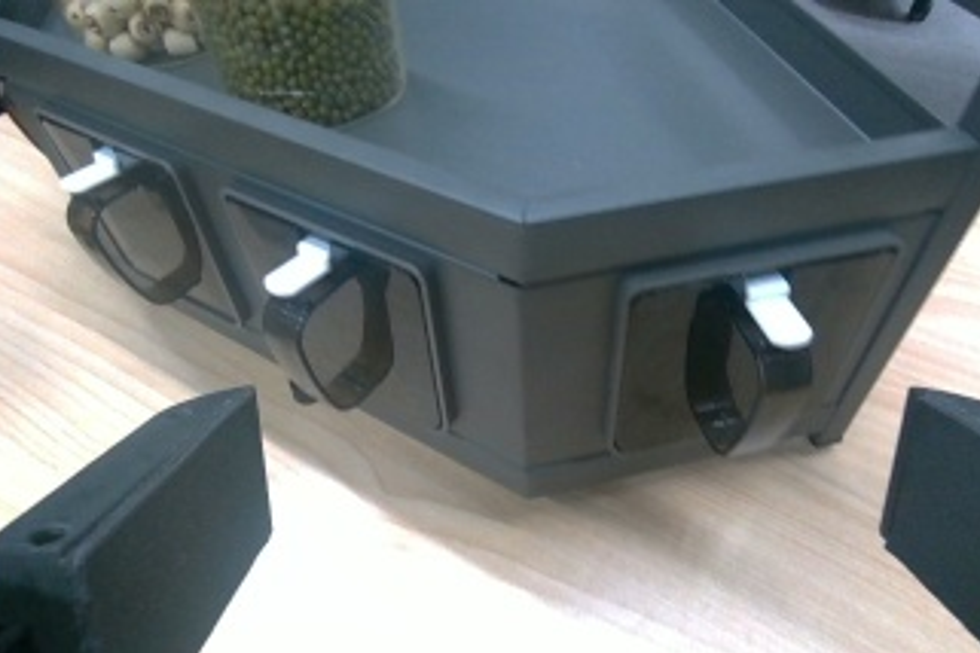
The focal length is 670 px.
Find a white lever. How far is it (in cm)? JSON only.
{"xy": [764, 288], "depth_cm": 17.0}
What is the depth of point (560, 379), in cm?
19.0
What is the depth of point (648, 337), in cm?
17.9
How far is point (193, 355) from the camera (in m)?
0.322
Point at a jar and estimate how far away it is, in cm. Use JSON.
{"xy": [306, 53], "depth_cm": 18.7}
